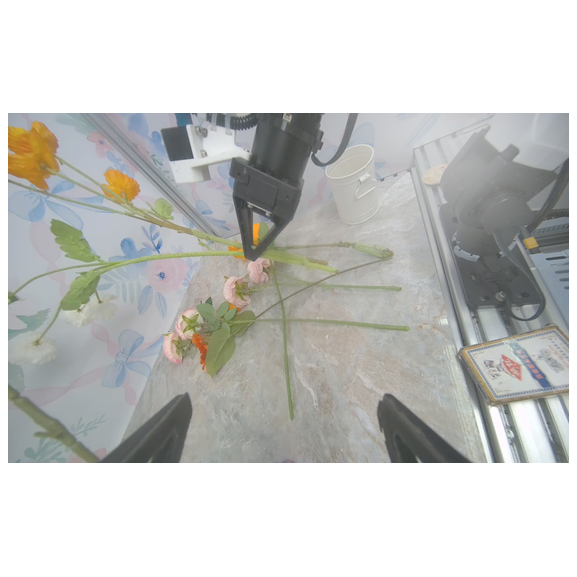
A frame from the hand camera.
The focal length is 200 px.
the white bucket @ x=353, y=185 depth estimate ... 39 centimetres.
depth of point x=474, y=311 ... 28 centimetres.
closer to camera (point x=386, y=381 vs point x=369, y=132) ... Point x=386, y=381.
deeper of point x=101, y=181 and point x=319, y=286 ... Point x=101, y=181.
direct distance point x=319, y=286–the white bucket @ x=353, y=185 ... 20 centimetres.
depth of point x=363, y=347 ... 32 centimetres.
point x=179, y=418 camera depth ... 8 centimetres.
